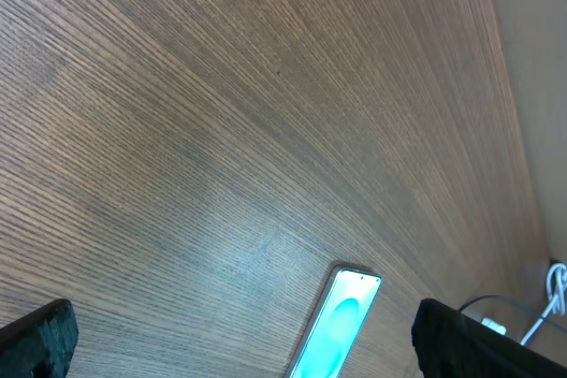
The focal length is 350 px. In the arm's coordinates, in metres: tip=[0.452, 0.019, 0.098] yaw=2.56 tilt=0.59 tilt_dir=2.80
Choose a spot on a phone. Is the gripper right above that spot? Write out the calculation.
Phone: pixel (350, 290)
Where the gripper would land: (130, 200)
Gap right in the picture ≈ 0.180 m
Gap up in the picture ≈ -0.115 m
Picture right, in the arm's axes = (cos(yaw), sin(yaw)) = (cos(2.56), sin(2.56)) = (-0.836, 0.549)
Picture up, in the arm's axes = (-sin(yaw), cos(yaw)) = (-0.549, -0.836)
Move = gap right × picture right + gap up × picture up = 0.180 × (-0.836, 0.549) + (-0.115) × (-0.549, -0.836) = (-0.087, 0.195) m
Target = tip + move = (0.452, 0.019) + (-0.087, 0.195) = (0.365, 0.214) m
Distance to move = √((-0.087)² + 0.195²) = 0.214 m
Lined up (within 0.02 m)? 0.214 ≥ 0.02, so no
